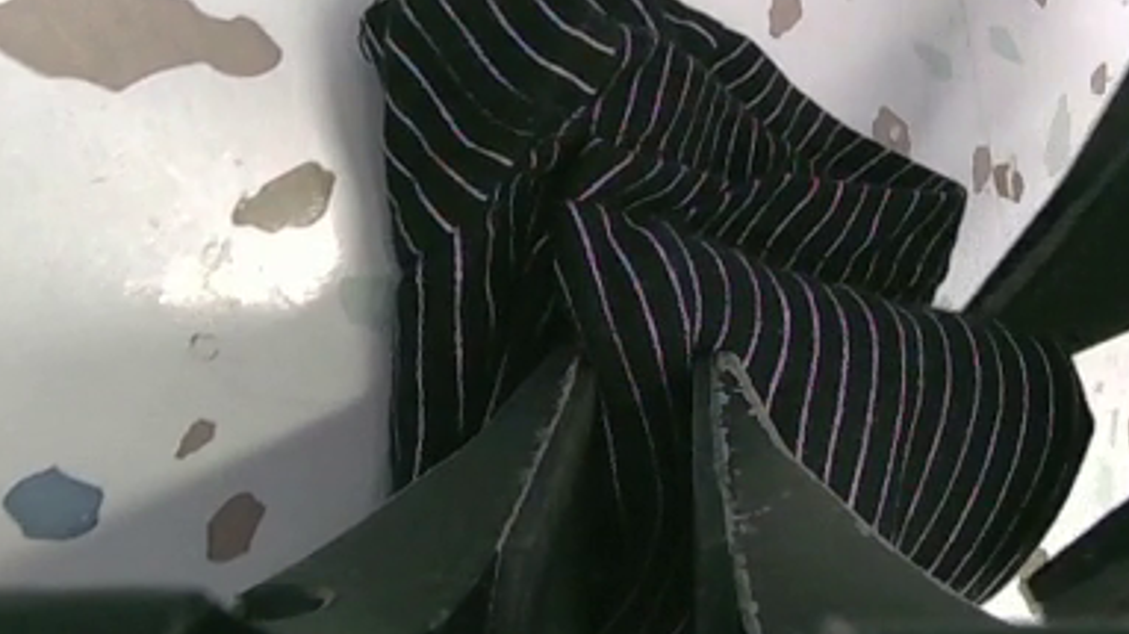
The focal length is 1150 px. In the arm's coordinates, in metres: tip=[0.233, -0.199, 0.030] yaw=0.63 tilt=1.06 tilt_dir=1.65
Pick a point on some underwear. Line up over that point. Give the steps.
Underwear: pixel (635, 196)
Going straight down, the gripper lands at: (525, 352)
Gap right in the picture ≈ 0.003 m
Gap up in the picture ≈ 0.023 m
Picture right, in the arm's axes = (cos(yaw), sin(yaw)) = (cos(0.63), sin(0.63)) = (0.808, 0.589)
Picture up, in the arm's axes = (-sin(yaw), cos(yaw)) = (-0.589, 0.808)
Move = gap right * picture right + gap up * picture up = 0.003 * (0.808, 0.589) + 0.023 * (-0.589, 0.808) = (-0.011, 0.020) m
Target = tip + move = (0.233, -0.199) + (-0.011, 0.020) = (0.222, -0.179) m
Distance to move = sqrt((-0.011)^2 + 0.020^2) = 0.023 m
Lined up before moving (within 0.02 m)? 0.023 >= 0.02, so no
